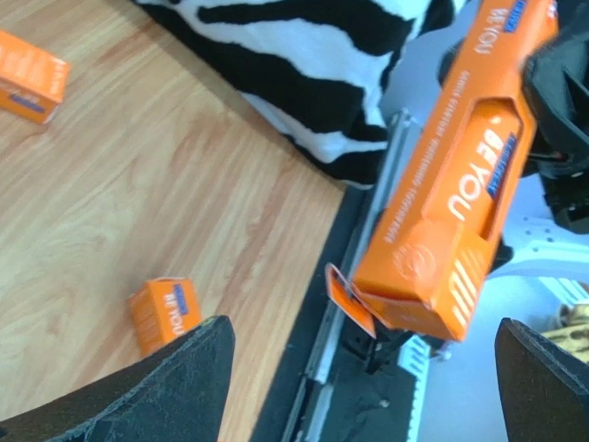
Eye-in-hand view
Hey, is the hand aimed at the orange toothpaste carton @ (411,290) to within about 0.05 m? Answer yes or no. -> yes
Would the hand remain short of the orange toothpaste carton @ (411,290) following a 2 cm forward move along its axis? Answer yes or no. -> yes
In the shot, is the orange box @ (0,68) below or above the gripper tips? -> above
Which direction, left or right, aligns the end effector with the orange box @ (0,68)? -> left
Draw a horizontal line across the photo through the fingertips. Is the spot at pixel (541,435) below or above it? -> below
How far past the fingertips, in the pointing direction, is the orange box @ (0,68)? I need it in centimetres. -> 25.2
